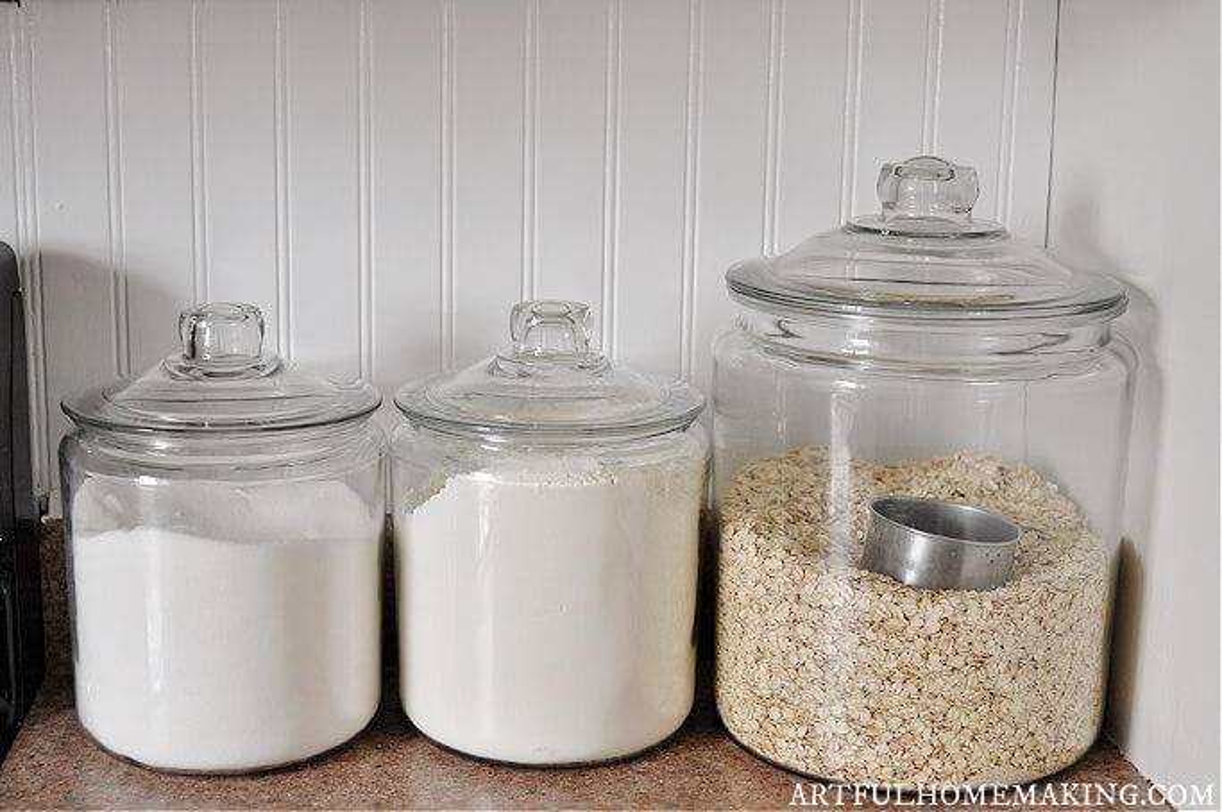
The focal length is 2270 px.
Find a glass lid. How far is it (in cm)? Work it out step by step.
Position in the image: (924, 263)
Edge pixels: (738, 263), (1120, 285)
Size in pixels = sqrt((1120 - 738)**2 + (285 - 263)**2) = 383 px
Real size ~ 21.4 cm
Distance = focal length * real size / size in pixels = 2270 * 21.4 / 383 = 126.8 cm
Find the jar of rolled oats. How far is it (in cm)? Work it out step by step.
Position in the image: (927, 426)
Edge pixels: (906, 786), (933, 158)
Size in pixels = sqrt((933 - 906)**2 + (786 - 158)**2) = 629 px
Real size ~ 35.1 cm
Distance = focal length * real size / size in pixels = 2270 * 35.1 / 629 = 126.7 cm
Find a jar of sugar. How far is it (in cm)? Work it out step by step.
Position in the image: (224, 555)
Edge pixels: (224, 304), (224, 769)
Size in pixels = 769 - 304 = 465 px
Real size ~ 25.8 cm
Distance = focal length * real size / size in pixels = 2270 * 25.8 / 465 = 125.9 cm
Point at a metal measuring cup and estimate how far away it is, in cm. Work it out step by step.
Position in the image: (940, 544)
Edge pixels: (866, 533), (1013, 553)
Size in pixels = sqrt((1013 - 866)**2 + (553 - 533)**2) = 148 px
Real size ~ 8.0 cm
Distance = focal length * real size / size in pixels = 2270 * 8.0 / 148 = 122.7 cm
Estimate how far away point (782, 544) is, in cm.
126.1
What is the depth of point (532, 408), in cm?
124.9
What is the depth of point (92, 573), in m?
1.259
